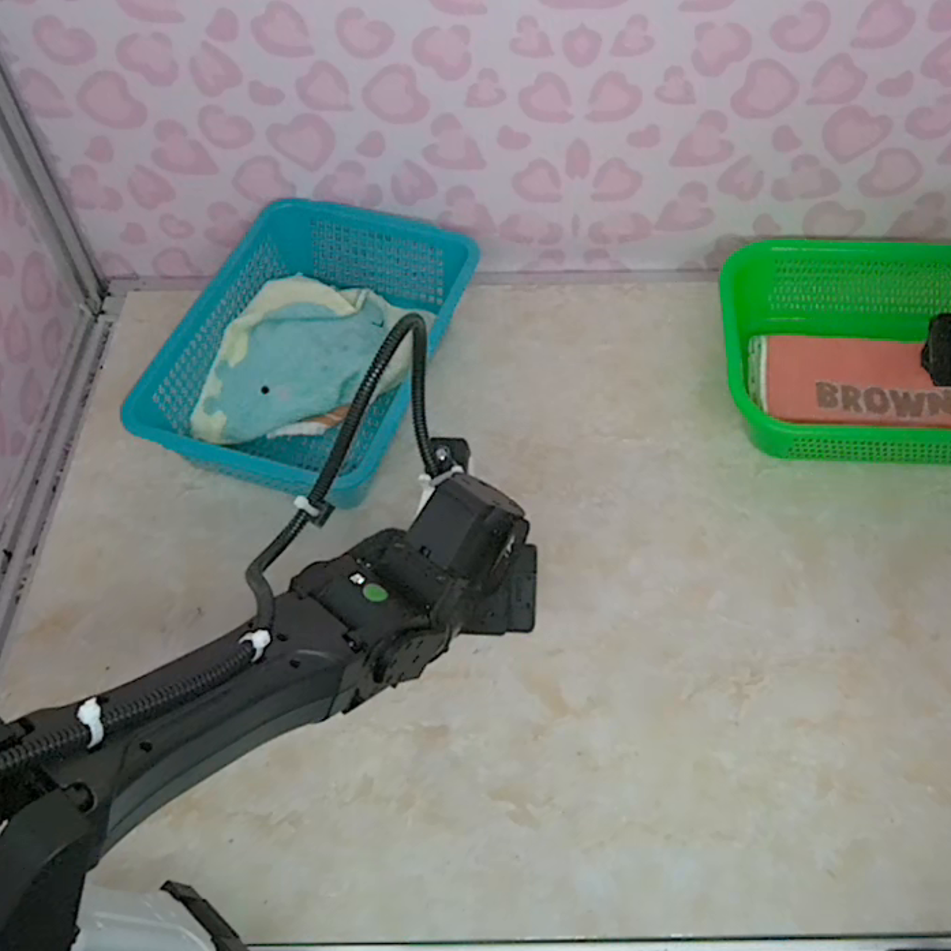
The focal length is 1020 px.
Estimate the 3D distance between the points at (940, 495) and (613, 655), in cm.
38.1
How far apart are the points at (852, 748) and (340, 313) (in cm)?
67.0
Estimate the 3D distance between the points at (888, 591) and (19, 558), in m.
0.858
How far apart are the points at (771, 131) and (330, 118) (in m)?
0.478
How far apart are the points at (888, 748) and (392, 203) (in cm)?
76.3
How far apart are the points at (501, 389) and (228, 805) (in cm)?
49.3
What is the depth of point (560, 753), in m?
0.876
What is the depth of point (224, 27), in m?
1.012
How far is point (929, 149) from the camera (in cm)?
113.2
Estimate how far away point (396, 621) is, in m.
0.601
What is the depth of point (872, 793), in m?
0.854
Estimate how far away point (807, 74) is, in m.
1.065
